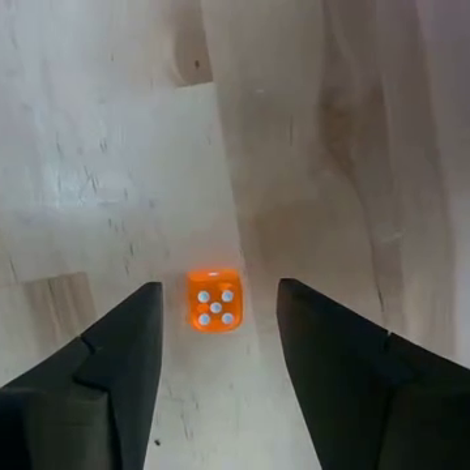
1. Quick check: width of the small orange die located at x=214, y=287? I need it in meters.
It measures about 0.015 m.
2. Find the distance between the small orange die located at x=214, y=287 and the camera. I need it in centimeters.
11.6 cm or so.
